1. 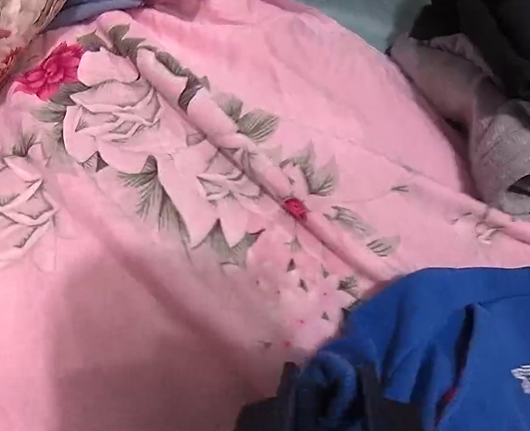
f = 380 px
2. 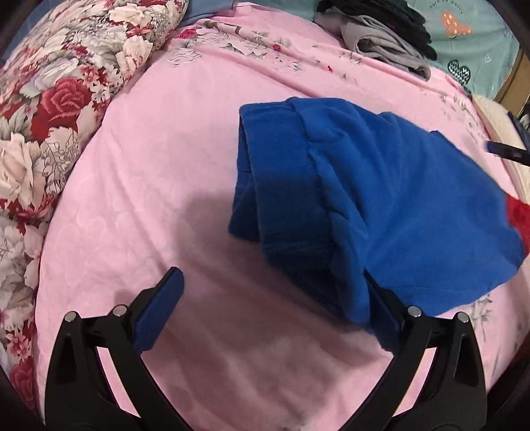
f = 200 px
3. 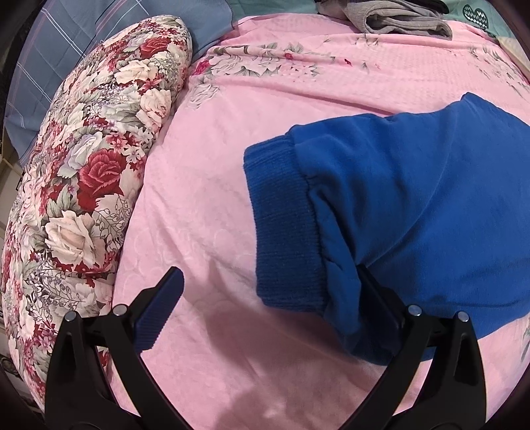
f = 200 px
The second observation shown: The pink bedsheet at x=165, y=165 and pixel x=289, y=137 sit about 10.4 cm from each other.
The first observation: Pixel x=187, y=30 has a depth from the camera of 26.9 cm.
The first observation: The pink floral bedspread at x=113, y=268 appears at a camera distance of 15.0 cm.
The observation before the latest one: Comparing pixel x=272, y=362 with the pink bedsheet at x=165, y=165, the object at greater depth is the pink bedsheet at x=165, y=165.
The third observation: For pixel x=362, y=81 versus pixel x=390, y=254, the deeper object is pixel x=362, y=81.
